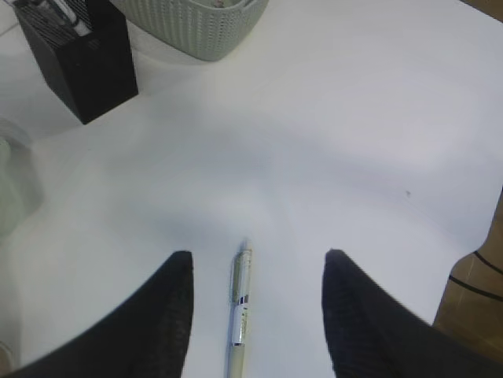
Relative to my gripper, is the basket at column 207, row 31 on the left or the right? Left
What's the straight-line gap from fingertip to the pen at column 244, row 259? [cm] Roughly 25.3 centimetres
How far does the camera sit from the basket at column 207, row 31? [cm] Roughly 43.2 centimetres
